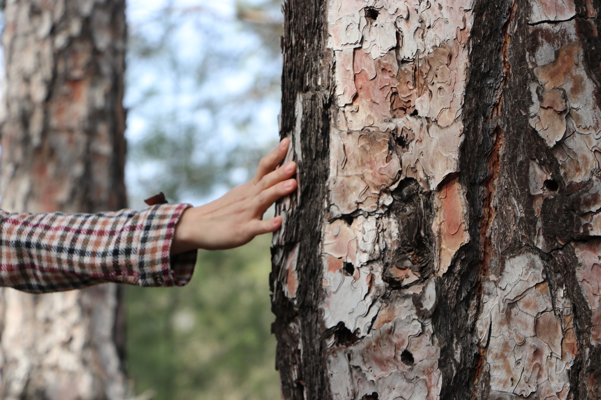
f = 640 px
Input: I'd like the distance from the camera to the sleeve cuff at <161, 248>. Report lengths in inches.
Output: Approximately 28.3 inches.
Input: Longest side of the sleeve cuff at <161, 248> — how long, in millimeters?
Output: My estimate is 93 millimeters.
